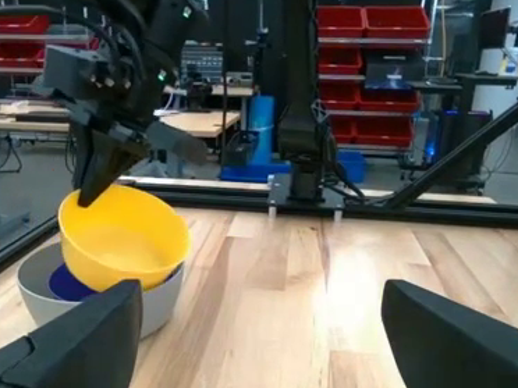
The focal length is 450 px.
Measured along the approach axis, the fingertips are short of the yellow bowl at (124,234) by 319 mm.
Measured sideways from the fingers, the position of the yellow bowl is 111 mm left.
